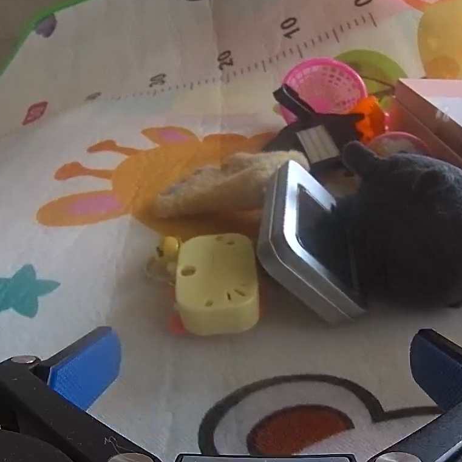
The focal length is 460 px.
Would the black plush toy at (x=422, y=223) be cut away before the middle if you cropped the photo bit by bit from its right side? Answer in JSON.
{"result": "yes"}
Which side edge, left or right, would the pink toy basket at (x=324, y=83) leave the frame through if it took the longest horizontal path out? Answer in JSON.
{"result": "left"}
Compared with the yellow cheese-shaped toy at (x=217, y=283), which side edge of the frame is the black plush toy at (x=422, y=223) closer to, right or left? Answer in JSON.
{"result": "right"}
